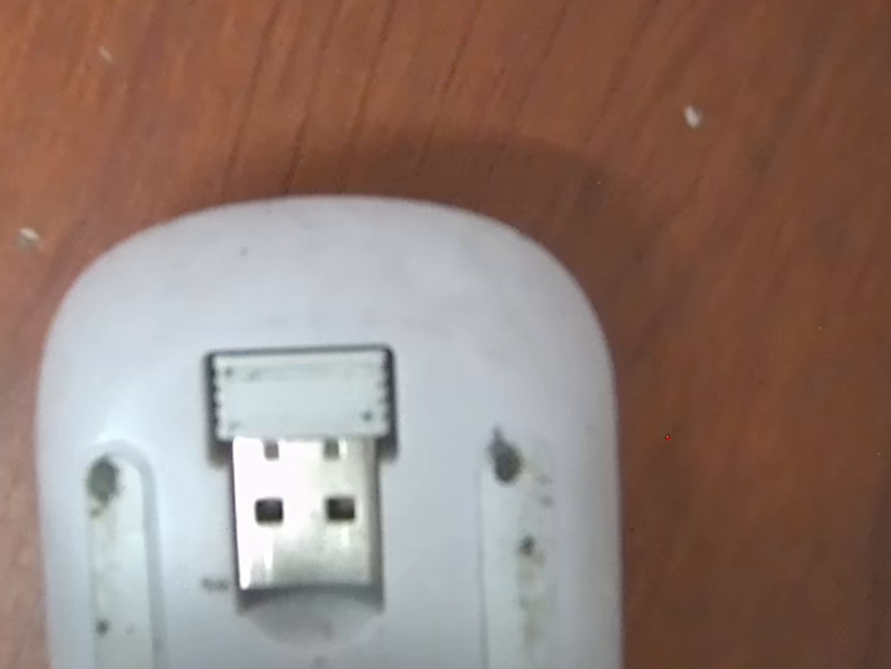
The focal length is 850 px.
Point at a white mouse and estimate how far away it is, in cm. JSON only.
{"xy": [336, 668], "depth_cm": 7.1}
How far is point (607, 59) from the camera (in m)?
0.093
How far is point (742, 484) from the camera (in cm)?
9.7
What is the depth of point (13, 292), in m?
0.097
